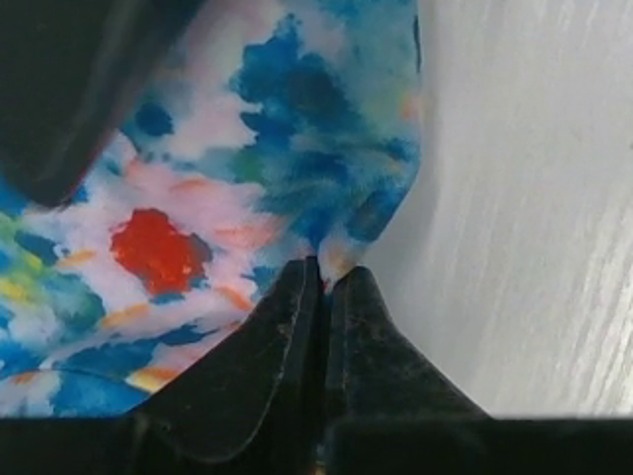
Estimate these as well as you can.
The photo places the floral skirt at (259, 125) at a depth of 15.7 cm.
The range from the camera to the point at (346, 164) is 15.9 cm.
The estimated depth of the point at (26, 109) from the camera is 11.3 cm.
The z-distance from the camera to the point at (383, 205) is 16.1 cm.
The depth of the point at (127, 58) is 9.9 cm.
